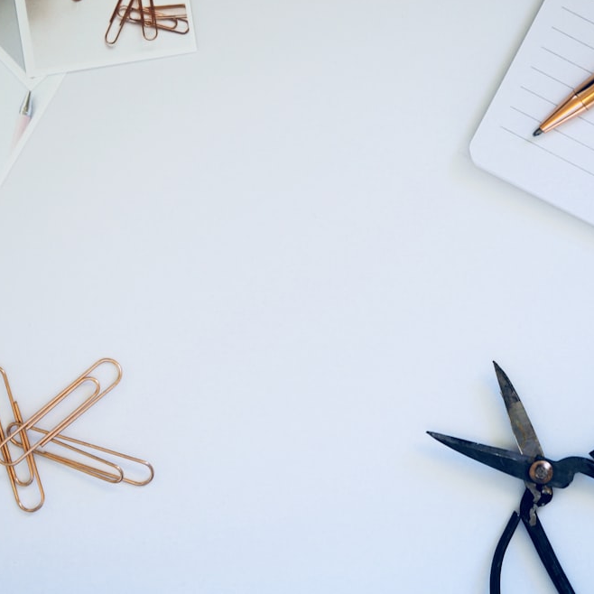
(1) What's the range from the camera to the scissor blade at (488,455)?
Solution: 30.0 cm
